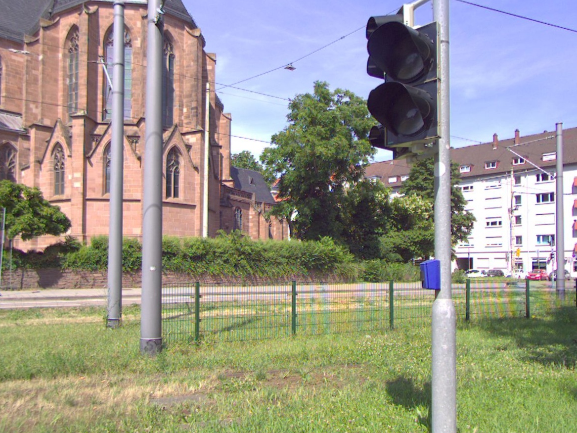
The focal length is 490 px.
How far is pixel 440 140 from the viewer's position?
3479mm

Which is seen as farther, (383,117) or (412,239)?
(412,239)

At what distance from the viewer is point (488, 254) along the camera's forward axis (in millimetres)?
76987

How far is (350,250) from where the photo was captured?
48.9 metres

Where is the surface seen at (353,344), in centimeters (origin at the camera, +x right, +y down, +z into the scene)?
(116, 220, 873)

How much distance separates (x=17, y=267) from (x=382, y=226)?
34.3 m

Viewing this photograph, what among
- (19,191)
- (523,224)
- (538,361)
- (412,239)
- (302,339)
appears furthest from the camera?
(523,224)

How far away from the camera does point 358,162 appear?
3977 cm

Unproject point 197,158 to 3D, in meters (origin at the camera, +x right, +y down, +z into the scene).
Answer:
(-7.31, -4.43, 38.55)

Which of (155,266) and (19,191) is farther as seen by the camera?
(19,191)

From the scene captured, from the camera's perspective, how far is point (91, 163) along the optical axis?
34.7m

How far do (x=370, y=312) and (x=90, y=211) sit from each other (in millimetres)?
26263

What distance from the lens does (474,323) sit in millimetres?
11807

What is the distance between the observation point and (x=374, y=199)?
50259 millimetres

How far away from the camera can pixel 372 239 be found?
161 feet

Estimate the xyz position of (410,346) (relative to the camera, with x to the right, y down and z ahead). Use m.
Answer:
(2.07, 2.15, 8.40)

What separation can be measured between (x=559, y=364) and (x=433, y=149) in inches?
210

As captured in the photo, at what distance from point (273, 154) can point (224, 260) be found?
12.9 metres

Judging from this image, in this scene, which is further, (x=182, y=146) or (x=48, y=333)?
(x=182, y=146)

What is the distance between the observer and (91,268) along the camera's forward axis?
27394 millimetres

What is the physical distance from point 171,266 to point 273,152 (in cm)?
1581

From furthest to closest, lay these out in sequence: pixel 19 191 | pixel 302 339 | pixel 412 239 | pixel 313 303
pixel 412 239
pixel 19 191
pixel 313 303
pixel 302 339

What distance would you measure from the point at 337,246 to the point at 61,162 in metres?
22.3
